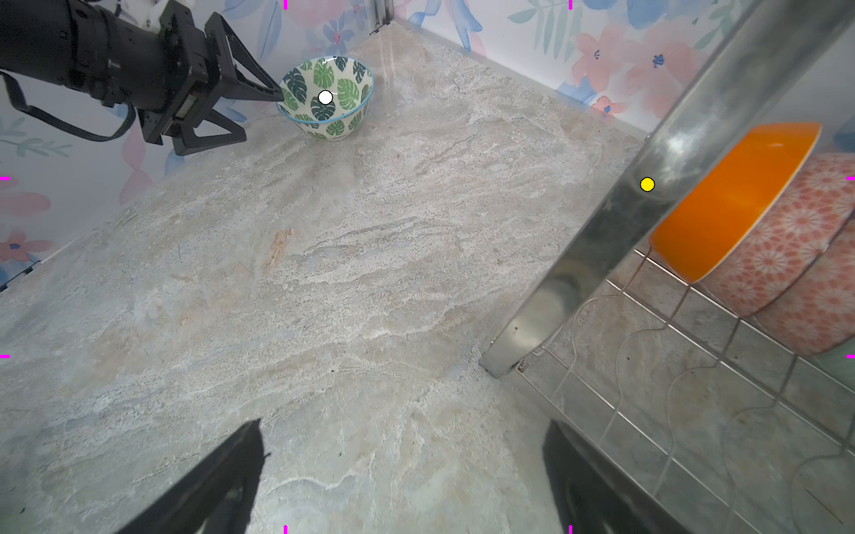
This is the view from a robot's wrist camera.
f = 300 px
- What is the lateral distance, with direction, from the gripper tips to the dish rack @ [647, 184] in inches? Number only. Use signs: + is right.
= 3.4
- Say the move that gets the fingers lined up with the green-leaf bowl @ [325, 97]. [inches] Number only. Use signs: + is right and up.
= -4.1, 3.8
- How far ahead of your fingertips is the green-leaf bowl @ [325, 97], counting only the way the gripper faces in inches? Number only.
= 16.4
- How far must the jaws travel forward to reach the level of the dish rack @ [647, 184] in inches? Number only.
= 1.7
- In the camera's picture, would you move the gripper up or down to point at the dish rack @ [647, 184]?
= up
